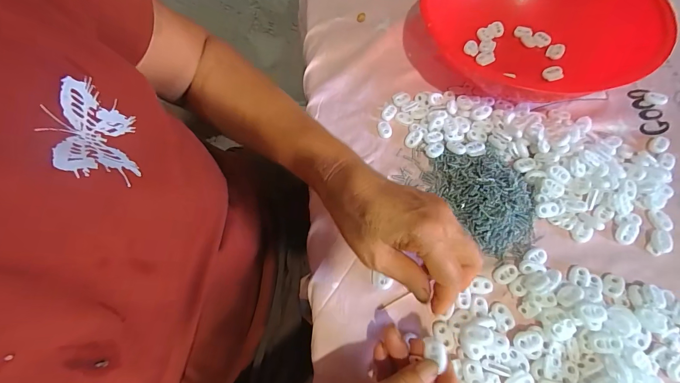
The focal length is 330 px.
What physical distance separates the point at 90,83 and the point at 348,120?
0.26m

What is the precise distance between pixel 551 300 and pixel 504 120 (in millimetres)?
189

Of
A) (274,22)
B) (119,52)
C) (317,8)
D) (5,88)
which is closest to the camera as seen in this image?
(5,88)

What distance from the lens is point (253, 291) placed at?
33.1 centimetres

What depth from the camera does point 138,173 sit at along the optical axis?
206 millimetres

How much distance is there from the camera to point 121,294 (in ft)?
0.66

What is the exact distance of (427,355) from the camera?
23.4 centimetres

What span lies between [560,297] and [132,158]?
34.7 centimetres

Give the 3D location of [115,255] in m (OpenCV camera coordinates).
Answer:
(-0.137, 0.039, 0.199)

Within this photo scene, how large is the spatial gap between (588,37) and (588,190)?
214 mm

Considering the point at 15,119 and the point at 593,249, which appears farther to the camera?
the point at 593,249

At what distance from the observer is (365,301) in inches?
11.87

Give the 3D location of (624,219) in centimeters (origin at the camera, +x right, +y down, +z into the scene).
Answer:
(27.5, 2.7, 31.4)

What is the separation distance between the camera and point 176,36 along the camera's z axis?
283 mm

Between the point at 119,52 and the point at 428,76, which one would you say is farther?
the point at 428,76

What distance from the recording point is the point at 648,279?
0.29 metres

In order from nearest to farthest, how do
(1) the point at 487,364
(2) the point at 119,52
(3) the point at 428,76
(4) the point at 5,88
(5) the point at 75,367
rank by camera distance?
1. (4) the point at 5,88
2. (5) the point at 75,367
3. (2) the point at 119,52
4. (1) the point at 487,364
5. (3) the point at 428,76

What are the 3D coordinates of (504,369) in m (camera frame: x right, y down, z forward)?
(0.132, 0.142, 0.261)

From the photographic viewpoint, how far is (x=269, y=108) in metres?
0.29

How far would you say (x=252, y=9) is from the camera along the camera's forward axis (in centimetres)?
79.7

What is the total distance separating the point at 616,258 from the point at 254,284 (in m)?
0.35

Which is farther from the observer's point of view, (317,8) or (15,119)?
(317,8)

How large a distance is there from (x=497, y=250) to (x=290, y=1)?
0.75m
